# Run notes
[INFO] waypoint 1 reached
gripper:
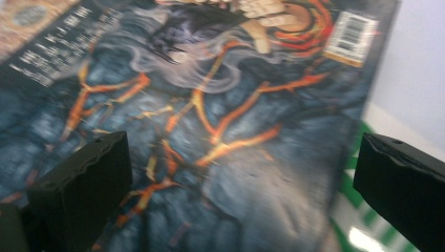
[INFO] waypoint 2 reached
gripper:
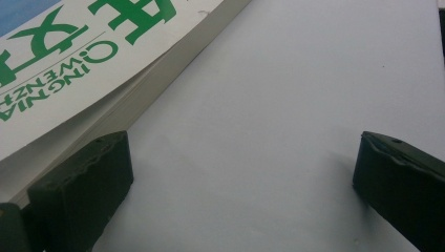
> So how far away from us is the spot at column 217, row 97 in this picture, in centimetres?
11.5 cm
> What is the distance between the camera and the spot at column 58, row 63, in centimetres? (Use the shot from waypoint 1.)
11.5 cm
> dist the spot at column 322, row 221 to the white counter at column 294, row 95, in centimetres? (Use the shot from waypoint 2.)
6.0 cm
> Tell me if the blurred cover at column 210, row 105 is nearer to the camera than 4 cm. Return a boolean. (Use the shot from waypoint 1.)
false
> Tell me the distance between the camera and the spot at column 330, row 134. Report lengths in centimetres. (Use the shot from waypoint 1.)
10.2 cm
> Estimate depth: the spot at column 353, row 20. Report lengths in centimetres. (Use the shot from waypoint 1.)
13.7 cm
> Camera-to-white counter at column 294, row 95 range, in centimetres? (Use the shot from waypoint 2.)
11.6 cm
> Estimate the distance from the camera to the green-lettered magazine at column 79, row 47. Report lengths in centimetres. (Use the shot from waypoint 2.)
10.2 cm
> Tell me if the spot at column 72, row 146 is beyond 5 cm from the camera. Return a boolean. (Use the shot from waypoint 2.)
true
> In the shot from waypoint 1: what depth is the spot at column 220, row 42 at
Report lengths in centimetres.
13.2 cm
